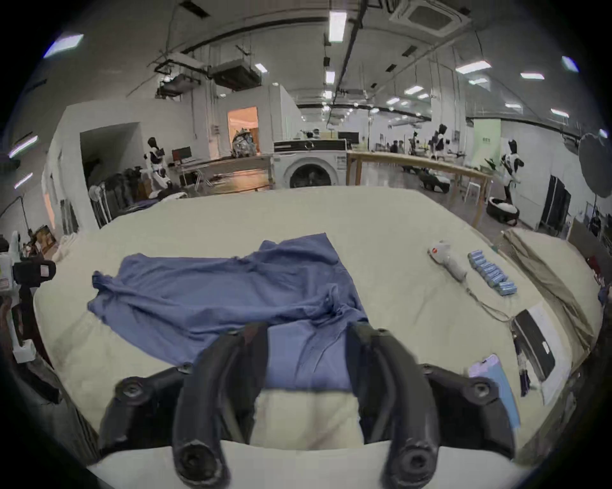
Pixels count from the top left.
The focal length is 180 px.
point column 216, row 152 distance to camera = 538 centimetres.
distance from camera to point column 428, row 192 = 333 centimetres.
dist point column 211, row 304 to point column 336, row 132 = 835 centimetres.
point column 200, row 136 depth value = 472 centimetres.
